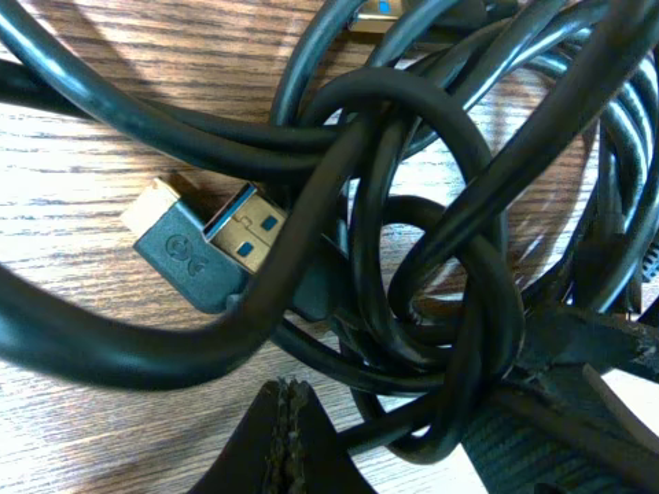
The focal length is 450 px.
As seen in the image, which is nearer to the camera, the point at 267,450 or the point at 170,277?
the point at 267,450

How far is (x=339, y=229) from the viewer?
9.7 centimetres

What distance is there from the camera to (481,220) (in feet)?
0.242

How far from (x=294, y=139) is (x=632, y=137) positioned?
0.092 m

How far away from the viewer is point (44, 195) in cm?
7.9

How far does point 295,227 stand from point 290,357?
0.184 feet

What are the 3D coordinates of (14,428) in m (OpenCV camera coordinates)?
(-0.067, 0.039, 0.089)

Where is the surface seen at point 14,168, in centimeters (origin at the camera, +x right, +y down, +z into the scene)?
(-5.7, -1.4, 7.6)

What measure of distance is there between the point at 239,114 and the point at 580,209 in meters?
0.119

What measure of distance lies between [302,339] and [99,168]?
0.054m

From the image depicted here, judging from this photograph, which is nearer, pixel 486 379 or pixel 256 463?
pixel 256 463

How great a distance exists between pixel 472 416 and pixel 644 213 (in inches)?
2.84

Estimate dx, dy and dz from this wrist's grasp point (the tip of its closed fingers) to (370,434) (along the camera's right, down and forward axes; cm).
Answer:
(1.8, 0.8, 0.7)

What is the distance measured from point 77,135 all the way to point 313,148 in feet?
0.147

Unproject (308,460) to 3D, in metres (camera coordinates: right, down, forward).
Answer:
(-0.003, 0.030, 0.062)

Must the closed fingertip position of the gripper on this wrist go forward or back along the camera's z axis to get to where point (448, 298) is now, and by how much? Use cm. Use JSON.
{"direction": "forward", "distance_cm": 4.3}

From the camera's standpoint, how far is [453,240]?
7.7 centimetres

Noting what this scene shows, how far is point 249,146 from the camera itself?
84 millimetres

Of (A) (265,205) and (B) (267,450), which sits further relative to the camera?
(A) (265,205)

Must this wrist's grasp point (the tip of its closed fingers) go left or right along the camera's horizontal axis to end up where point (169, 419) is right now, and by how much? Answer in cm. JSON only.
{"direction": "left", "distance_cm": 3.0}

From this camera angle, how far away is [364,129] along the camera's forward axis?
0.279ft

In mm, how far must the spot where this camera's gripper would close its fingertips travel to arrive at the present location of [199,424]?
30

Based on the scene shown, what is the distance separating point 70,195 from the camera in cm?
8.1

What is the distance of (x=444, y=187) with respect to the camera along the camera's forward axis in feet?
0.406

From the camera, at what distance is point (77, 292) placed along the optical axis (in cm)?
8.7
